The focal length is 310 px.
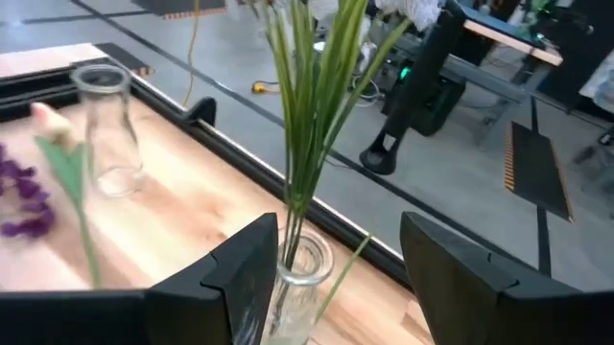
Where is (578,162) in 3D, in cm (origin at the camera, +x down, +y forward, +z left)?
(-11.5, 315.7, -274.1)

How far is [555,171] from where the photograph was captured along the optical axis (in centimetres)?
292.5

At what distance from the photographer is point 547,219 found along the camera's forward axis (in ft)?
7.473

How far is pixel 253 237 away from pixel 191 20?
12.234ft

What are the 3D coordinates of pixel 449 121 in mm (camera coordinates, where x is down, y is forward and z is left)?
(-520, 3068, -1367)

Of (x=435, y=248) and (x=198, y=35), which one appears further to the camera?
(x=198, y=35)

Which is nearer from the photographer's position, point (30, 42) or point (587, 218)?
point (30, 42)

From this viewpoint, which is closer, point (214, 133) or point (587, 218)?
point (214, 133)

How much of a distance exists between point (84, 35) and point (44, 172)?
280.1 cm

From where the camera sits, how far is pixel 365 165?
82.70 inches

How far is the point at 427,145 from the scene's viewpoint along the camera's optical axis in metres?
2.589

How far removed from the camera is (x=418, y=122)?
8.924 ft

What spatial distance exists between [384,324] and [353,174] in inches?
66.74

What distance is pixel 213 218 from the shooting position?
389 millimetres

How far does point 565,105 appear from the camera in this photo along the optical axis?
404.7cm

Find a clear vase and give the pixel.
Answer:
(293,287)

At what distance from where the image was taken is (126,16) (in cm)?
288.4

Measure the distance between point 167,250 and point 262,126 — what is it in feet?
6.133
